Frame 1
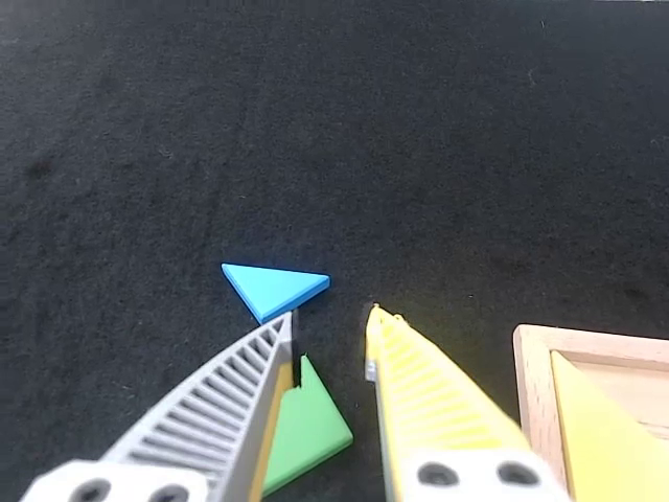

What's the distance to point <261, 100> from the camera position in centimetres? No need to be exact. 25 cm
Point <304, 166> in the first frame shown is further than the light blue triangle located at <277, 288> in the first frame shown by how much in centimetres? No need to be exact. 5 cm
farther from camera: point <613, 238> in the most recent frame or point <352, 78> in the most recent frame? Point <352, 78> in the most recent frame
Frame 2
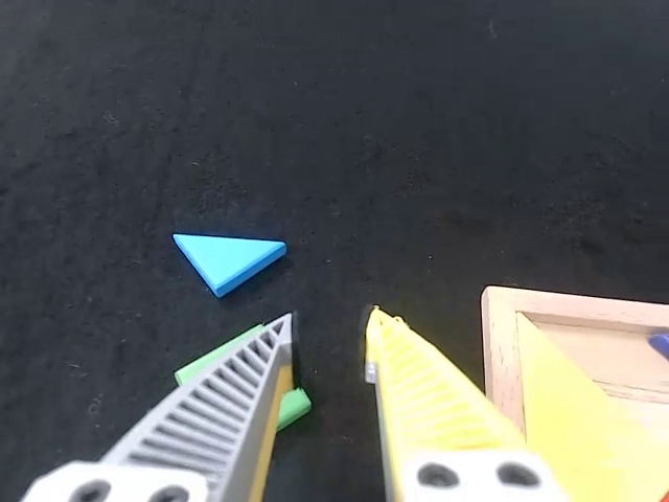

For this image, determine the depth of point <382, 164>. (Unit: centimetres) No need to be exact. 20 cm
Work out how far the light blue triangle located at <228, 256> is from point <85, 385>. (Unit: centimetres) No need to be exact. 6 cm
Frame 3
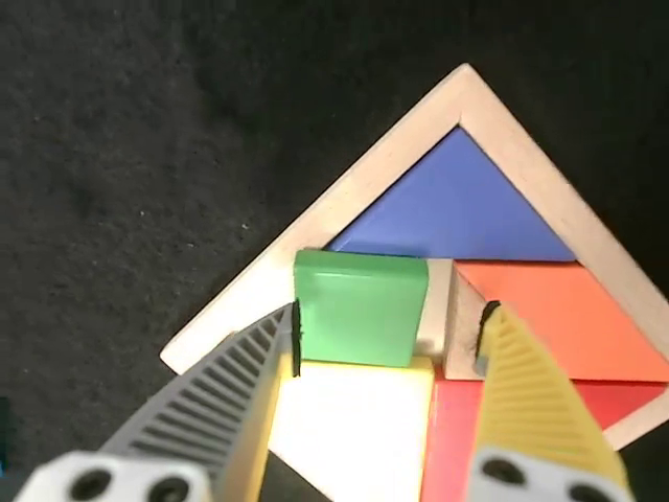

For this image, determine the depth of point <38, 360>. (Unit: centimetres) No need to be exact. 16 cm
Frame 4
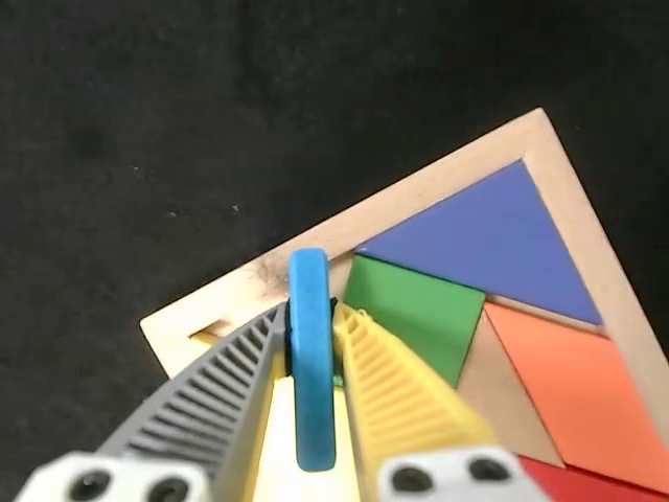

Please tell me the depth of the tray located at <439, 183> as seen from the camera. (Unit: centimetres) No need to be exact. 13 cm
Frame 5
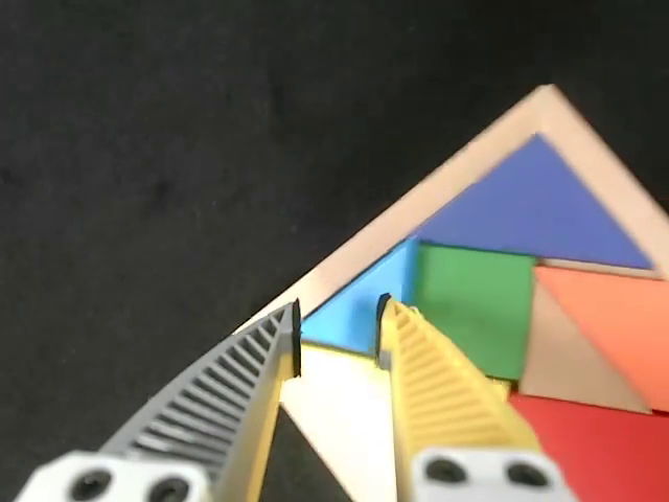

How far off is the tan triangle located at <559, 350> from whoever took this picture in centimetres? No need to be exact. 13 cm
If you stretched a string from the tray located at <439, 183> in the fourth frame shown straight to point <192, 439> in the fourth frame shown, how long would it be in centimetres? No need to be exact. 9 cm
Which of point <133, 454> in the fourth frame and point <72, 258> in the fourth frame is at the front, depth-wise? Point <133, 454> in the fourth frame
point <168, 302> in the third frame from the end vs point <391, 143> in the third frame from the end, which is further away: Point <168, 302> in the third frame from the end
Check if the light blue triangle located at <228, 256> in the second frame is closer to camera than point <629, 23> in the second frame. Yes
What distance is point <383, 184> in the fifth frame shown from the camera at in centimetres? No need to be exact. 15 cm
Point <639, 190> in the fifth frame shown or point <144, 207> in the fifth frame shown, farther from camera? Point <144, 207> in the fifth frame shown
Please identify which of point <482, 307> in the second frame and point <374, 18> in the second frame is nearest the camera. Point <482, 307> in the second frame
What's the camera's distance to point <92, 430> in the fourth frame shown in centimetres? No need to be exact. 14 cm
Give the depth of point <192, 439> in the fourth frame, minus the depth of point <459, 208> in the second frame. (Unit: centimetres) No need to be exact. -10 cm
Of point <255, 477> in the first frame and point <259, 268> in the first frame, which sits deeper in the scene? Point <259, 268> in the first frame
